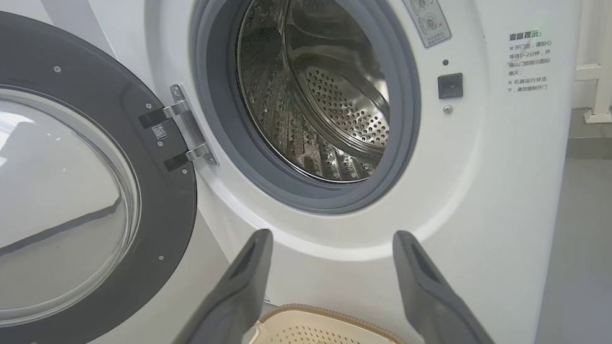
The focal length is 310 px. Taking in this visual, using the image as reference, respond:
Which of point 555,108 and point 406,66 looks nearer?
point 555,108

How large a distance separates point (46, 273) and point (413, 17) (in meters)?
0.548

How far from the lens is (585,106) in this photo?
0.844 metres

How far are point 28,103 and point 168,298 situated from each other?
2.074ft

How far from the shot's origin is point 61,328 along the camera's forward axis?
422 mm

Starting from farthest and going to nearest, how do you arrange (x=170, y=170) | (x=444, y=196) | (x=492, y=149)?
(x=170, y=170) > (x=444, y=196) > (x=492, y=149)

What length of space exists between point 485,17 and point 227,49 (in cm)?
33.7

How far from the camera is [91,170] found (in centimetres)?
41.1

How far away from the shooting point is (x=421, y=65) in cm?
28.5

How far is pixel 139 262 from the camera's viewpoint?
468 millimetres

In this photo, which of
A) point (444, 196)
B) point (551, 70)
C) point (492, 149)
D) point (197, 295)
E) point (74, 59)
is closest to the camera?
point (551, 70)

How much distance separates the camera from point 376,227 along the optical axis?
0.419 metres

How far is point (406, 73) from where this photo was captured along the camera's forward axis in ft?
0.958

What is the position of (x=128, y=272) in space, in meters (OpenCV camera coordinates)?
(-0.269, 0.153, 0.462)

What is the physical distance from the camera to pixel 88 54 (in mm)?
392

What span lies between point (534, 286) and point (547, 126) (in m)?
0.188

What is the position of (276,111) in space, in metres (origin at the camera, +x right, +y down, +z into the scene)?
(-0.066, -0.131, 0.683)

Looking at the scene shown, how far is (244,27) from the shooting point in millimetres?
459

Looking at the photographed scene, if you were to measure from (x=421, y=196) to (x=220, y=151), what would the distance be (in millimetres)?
321

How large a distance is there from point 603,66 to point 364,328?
915mm

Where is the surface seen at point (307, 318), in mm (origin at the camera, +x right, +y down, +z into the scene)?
(1, 248, 499)

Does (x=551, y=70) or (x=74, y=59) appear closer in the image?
(x=551, y=70)
